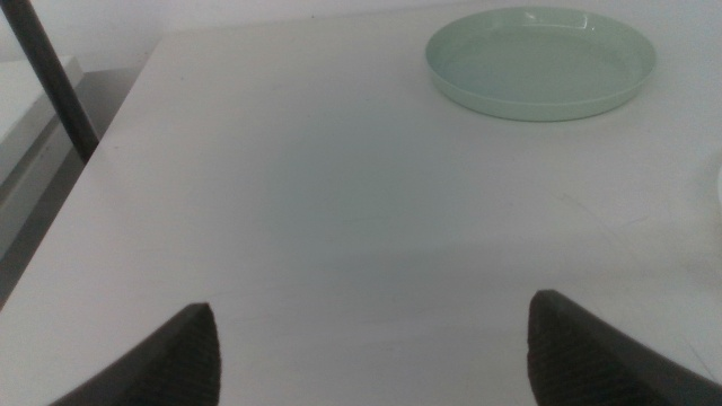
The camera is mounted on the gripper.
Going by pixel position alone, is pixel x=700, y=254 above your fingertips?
yes
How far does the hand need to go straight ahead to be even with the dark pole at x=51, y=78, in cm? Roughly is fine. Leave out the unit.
29
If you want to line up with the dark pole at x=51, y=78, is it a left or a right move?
left
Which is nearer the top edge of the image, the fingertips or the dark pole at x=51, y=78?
the dark pole at x=51, y=78
